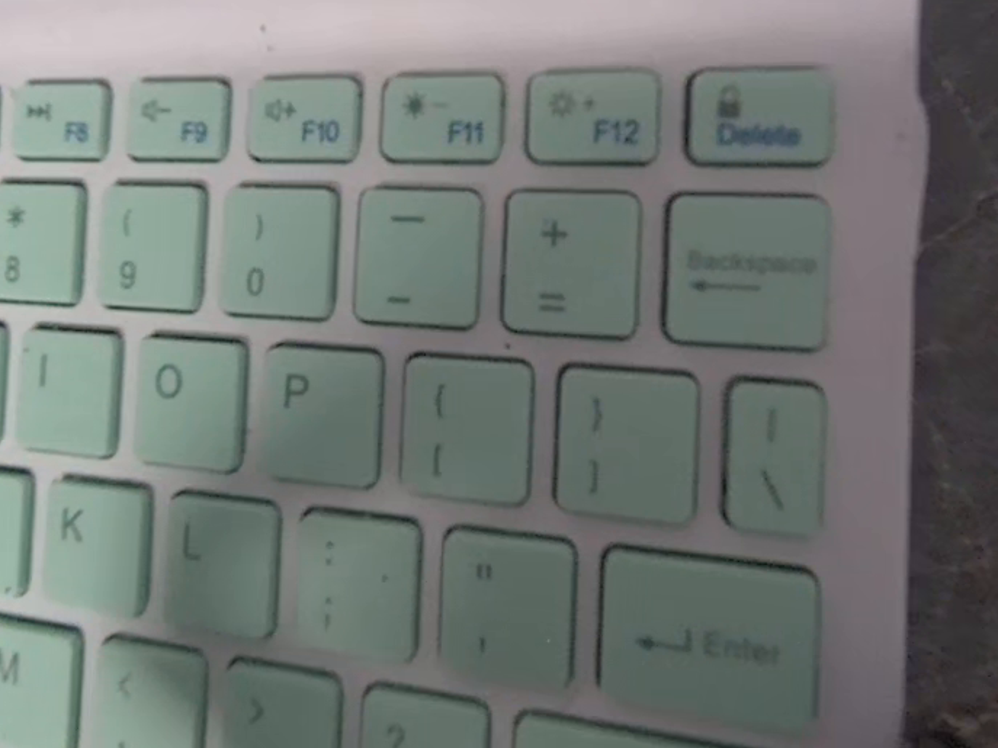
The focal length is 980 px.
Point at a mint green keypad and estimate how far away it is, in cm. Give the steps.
Position in the image: (276, 217)
Edges: (277, 317), (283, 187)
Apparent size = sqrt((283 - 277)^2 + (317 - 187)^2) = 130 px
Physical size ≈ 1.4 cm
Depth = focal length * physical size / apparent size = 980 * 1.4 / 130 = 10.6 cm
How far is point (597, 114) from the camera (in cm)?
10.1
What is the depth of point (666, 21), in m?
0.100
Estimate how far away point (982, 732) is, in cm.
11.0
